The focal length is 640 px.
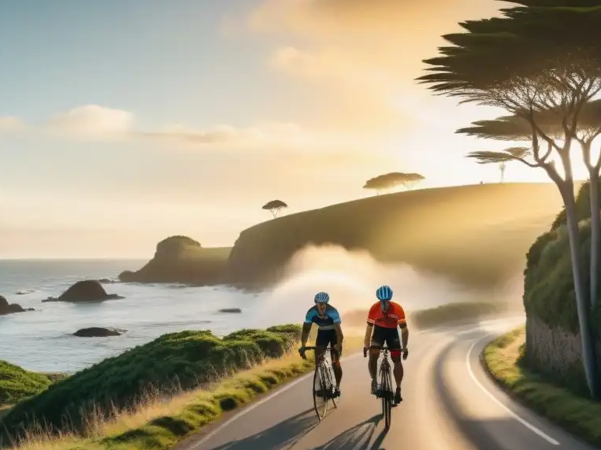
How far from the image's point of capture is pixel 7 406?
35.9 m

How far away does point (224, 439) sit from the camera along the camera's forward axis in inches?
449

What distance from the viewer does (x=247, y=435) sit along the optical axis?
11.7 meters

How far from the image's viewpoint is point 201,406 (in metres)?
14.1

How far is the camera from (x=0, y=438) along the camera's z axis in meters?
24.9

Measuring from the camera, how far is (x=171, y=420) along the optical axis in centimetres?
1239

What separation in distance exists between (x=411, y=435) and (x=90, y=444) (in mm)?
5610

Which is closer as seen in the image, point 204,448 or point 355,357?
point 204,448

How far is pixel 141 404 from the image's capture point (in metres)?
16.9

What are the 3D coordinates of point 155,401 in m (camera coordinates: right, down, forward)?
(-3.77, 4.59, 16.67)

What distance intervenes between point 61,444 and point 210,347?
1842cm

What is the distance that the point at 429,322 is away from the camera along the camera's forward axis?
67227mm

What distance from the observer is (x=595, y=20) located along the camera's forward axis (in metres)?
15.0

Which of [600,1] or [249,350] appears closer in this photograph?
[600,1]

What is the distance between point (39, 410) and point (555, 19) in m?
25.2

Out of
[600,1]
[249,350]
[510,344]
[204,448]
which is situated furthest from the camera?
[510,344]

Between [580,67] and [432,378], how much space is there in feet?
36.1

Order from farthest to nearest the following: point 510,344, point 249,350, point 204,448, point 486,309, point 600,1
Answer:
point 486,309, point 510,344, point 249,350, point 600,1, point 204,448

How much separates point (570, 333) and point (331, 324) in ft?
31.0

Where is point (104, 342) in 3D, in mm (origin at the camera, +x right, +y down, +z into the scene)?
(-21557, 13045, 71097)

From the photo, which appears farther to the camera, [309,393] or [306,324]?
[309,393]

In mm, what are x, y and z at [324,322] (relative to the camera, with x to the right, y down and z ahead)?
(476, 1926, 12597)

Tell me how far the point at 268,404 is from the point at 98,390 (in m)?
14.9
